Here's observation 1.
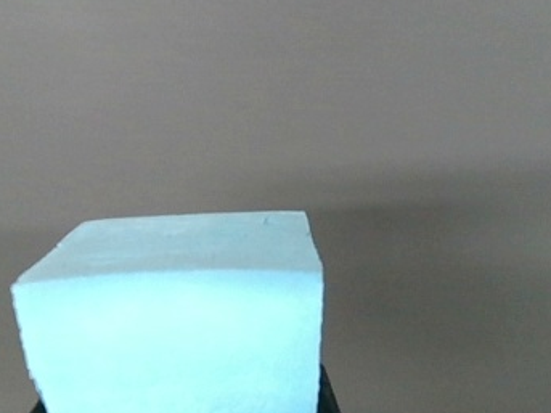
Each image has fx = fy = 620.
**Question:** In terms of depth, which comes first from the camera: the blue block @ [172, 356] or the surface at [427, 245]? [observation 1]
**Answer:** the blue block @ [172, 356]

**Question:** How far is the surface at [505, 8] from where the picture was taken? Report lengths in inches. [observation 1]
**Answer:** 12.8 in

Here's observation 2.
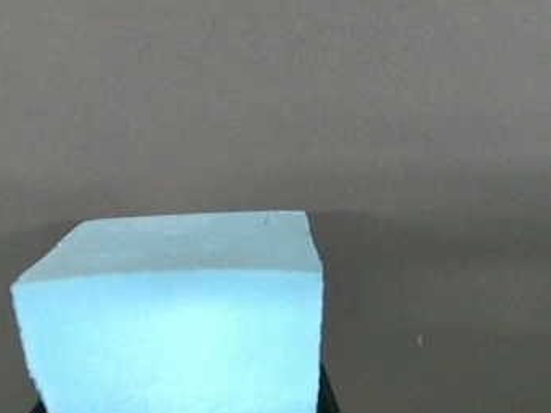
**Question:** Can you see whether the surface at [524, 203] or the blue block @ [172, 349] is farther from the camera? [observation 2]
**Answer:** the surface at [524, 203]

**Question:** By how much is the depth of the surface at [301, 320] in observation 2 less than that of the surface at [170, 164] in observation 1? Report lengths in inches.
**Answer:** 8.2 in

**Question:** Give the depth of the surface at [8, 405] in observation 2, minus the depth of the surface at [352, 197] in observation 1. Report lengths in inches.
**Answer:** -4.9 in

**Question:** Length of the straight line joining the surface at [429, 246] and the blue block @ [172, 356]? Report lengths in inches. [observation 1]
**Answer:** 10.0 in

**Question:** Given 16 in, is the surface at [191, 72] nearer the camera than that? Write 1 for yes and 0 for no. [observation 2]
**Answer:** 1

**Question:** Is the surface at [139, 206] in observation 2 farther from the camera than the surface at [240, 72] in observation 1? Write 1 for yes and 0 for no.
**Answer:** 0

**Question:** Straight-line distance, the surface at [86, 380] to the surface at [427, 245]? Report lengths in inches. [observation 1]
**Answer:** 10.3 in

